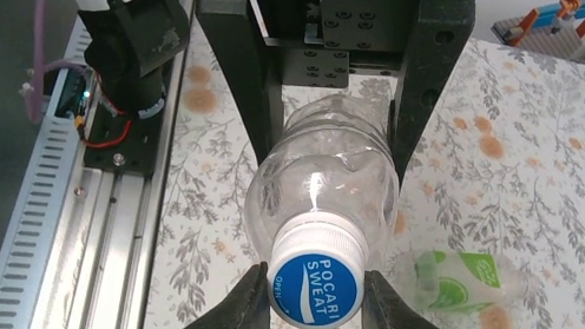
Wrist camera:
Could you check if the white cap at 319,278 is to the left or right of the green-tinted bottle at 458,281 in this image?

left

The green-tinted bottle at 458,281 is fixed in place. Closer to the camera or farther from it: which way does the white cap at 319,278 have to go to reach it?

farther

Which way, left or right, should the white cap at 319,278 be dragged across the image to reach the aluminium rail at 98,245?

left

is the white cap at 319,278 closer to the camera than the aluminium rail at 98,245 or farther? one word please

closer

